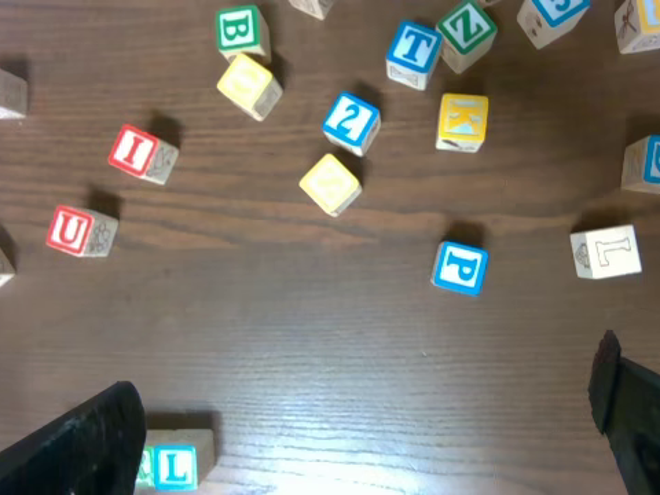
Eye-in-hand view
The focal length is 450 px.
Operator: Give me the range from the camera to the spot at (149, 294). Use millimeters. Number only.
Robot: 351
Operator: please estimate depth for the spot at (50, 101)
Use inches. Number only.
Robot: 14.6
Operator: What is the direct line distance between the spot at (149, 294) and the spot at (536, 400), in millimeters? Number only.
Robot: 297
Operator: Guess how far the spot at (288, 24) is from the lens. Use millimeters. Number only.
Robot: 341
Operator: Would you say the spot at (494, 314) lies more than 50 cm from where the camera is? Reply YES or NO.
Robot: NO.
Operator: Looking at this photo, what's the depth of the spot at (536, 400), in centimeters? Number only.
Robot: 30.4
